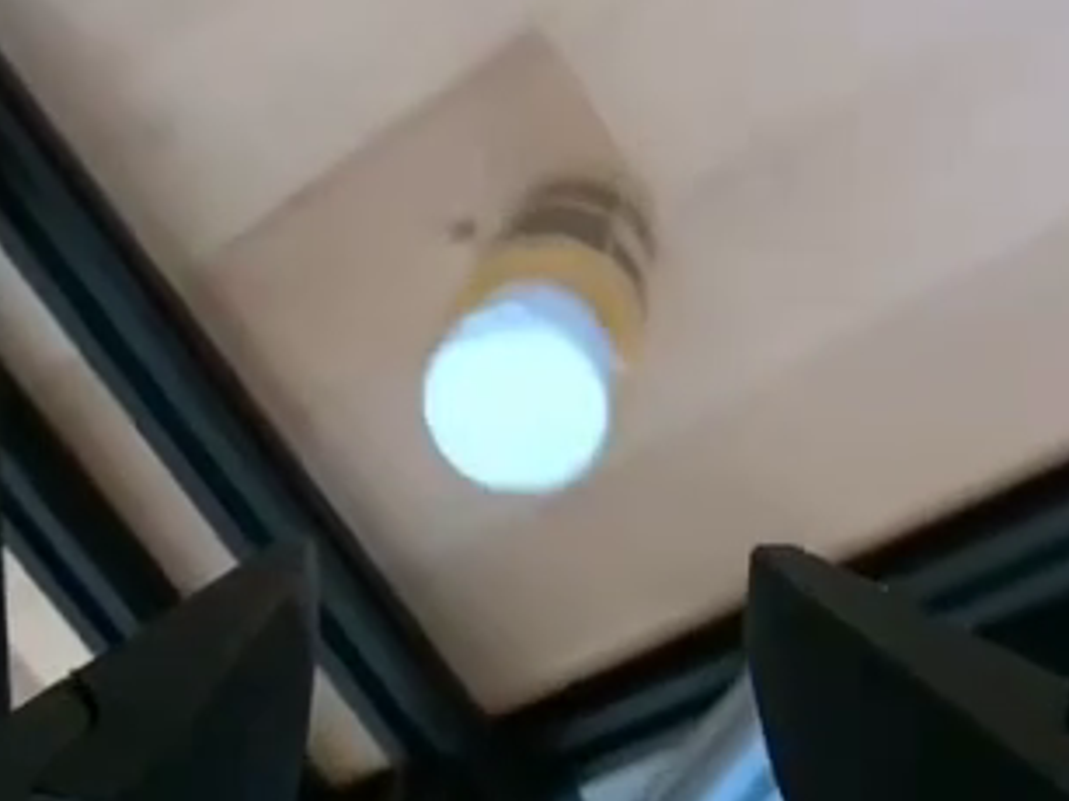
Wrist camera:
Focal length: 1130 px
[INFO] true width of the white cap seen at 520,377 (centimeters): 2.6
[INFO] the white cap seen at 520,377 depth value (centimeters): 16.3
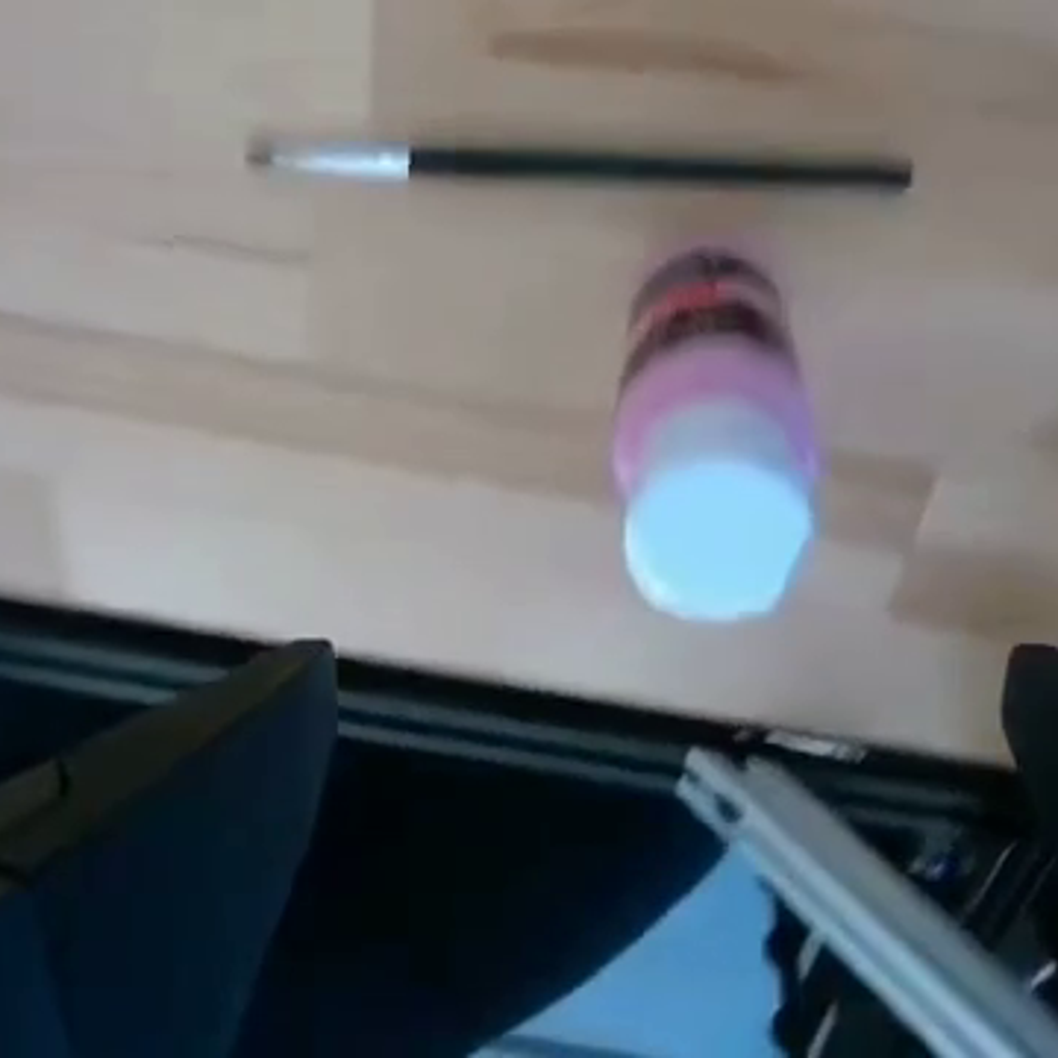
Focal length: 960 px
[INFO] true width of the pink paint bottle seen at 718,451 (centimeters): 3.0
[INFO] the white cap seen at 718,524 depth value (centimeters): 13.2
